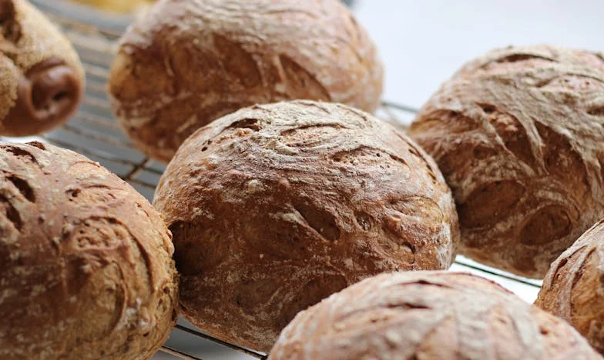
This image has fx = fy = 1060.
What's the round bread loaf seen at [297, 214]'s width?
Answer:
11.0 centimeters
